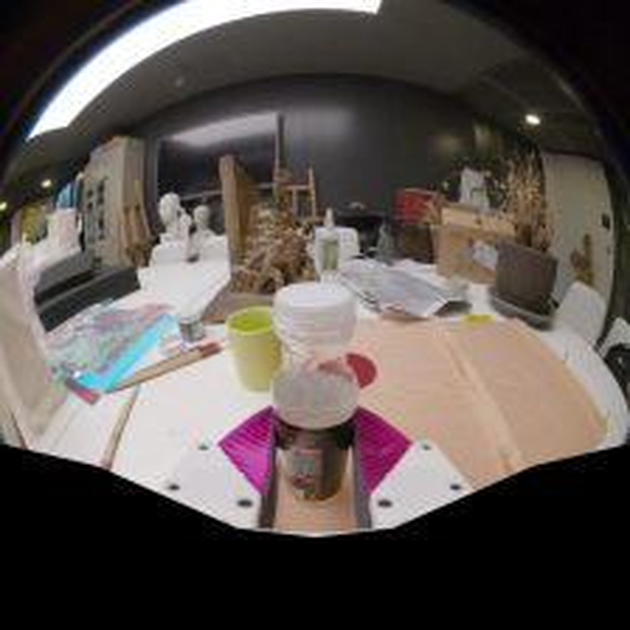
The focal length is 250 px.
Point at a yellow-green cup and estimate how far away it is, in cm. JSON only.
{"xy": [257, 347], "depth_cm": 29.9}
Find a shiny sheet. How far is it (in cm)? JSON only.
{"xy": [119, 350], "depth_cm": 34.1}
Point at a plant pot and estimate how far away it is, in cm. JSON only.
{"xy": [524, 277], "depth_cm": 46.2}
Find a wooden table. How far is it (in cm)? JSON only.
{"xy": [465, 381], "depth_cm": 32.4}
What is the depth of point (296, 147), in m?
2.079
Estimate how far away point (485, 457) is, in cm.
19.3
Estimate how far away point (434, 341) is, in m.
0.439
